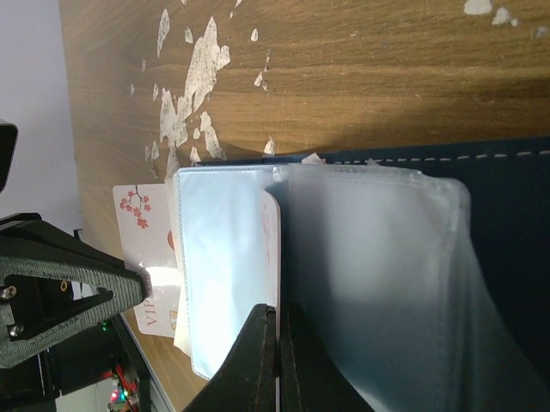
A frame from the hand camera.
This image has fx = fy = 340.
How far is the holder at pixel column 228, row 249 from where the picture was taken?
=> The holder at pixel column 228, row 249 appears at a camera distance of 5.1 in.
Let me know the depth of the sleeves at pixel column 224, row 266.
=> From the viewpoint of this photo, the sleeves at pixel column 224, row 266 are 5.2 in away.
Which is closer to where the photo was taken from, point column 505, row 207 or point column 41, row 71?
=> Comparing point column 505, row 207 and point column 41, row 71, the smaller distance from the camera belongs to point column 505, row 207.
For this photo, is point column 106, row 59 or point column 31, row 193 closer to the camera?
=> Out of point column 106, row 59 and point column 31, row 193, closest to the camera is point column 106, row 59.
How far off is point column 319, row 185 from whoever took this picture?
=> In camera coordinates, point column 319, row 185 has a depth of 3.7 in.
Point column 149, row 195 is how far from the camera?
=> The distance between the camera and point column 149, row 195 comes out to 6.6 in.
What's the range from the camera to point column 287, row 45?
=> Point column 287, row 45 has a depth from the camera of 4.3 in.
